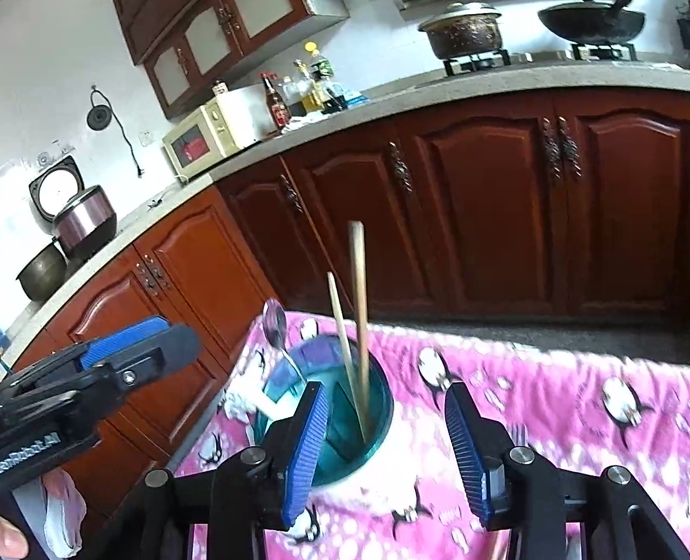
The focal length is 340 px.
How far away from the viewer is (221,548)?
0.150ft

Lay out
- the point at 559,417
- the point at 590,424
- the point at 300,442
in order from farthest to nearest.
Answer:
the point at 559,417 → the point at 590,424 → the point at 300,442

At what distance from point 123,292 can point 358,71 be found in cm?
124.4

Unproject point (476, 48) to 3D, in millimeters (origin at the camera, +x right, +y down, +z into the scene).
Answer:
(334, -650, 709)

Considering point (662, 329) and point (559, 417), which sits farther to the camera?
point (662, 329)

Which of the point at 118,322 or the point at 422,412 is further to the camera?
the point at 118,322

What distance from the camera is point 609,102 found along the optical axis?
0.479 metres

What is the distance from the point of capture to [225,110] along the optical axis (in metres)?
1.248

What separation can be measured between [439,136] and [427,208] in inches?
8.45

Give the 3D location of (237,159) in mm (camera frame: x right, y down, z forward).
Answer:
(-390, -433, 1109)

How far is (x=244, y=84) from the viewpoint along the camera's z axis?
4.936 ft

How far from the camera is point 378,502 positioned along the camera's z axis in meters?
0.233

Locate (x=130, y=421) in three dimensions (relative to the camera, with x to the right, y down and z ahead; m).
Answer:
(-0.771, 0.469, 0.921)

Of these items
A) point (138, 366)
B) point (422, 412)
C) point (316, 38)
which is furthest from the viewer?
point (316, 38)

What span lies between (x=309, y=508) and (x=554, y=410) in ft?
0.851

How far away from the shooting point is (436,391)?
0.315 metres

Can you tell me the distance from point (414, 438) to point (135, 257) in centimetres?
106.7

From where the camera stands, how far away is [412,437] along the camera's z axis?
30.9 centimetres

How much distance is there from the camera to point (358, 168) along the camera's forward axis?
3.045 feet

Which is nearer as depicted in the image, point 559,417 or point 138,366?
point 138,366

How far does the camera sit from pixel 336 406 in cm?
28.8

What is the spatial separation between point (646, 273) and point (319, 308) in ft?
4.028

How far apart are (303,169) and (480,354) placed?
2.844 feet
